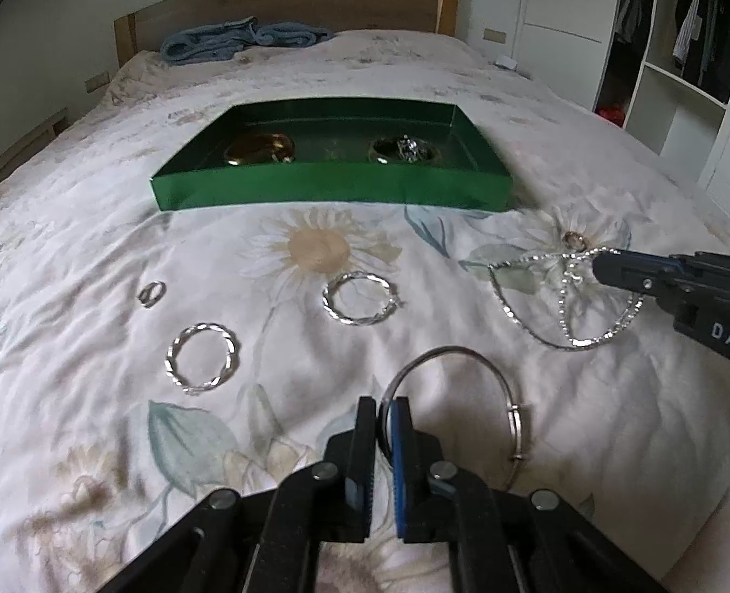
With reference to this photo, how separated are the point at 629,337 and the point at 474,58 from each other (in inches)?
56.14

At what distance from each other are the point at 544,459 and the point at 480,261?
0.414 ft

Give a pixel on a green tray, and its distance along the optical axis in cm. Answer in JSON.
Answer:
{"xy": [334, 192], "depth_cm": 24.1}

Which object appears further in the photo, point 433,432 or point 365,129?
point 365,129

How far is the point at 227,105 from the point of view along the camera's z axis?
1.615ft

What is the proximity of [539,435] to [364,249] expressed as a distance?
0.145 m

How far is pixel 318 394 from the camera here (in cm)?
14.2

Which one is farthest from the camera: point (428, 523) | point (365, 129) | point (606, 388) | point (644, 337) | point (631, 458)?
point (365, 129)

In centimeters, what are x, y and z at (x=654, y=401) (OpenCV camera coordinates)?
(17.1, 6.0, 13.3)

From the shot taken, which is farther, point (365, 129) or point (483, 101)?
point (483, 101)

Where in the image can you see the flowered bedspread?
[92,256]

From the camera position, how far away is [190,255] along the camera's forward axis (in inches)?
8.01

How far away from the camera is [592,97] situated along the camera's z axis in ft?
3.810

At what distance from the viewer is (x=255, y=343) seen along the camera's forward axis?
0.159 m

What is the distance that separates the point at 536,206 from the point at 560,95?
1.823 metres

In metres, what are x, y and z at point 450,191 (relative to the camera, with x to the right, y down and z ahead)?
(0.064, -0.081, 0.238)

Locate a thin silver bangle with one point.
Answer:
(474,357)

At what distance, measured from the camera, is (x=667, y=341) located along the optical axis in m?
0.161

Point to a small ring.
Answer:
[152,291]

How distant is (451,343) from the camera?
6.30 inches

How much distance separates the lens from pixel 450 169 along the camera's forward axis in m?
0.225
